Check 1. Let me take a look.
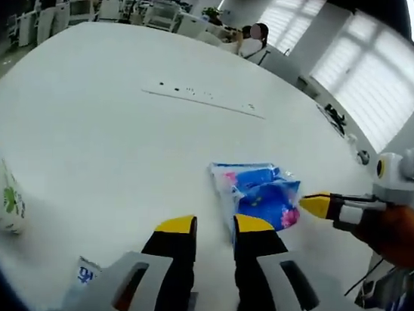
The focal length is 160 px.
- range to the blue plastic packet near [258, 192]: 18.7 centimeters
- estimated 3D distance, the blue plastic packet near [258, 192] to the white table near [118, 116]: 21.4 centimeters
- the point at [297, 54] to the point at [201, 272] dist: 340.2 centimeters
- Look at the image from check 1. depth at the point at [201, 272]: 12.9 centimeters
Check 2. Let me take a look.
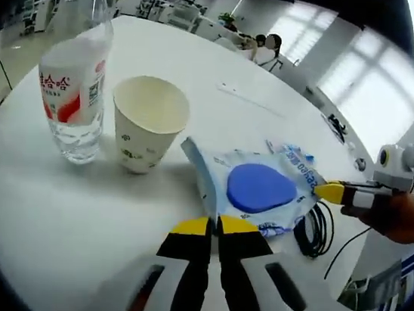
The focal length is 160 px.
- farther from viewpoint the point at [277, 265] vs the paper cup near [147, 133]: the paper cup near [147, 133]
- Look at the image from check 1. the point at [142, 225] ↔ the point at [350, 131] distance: 250.6 centimeters
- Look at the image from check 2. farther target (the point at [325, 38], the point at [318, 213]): the point at [325, 38]
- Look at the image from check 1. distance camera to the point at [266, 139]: 32.2 centimeters
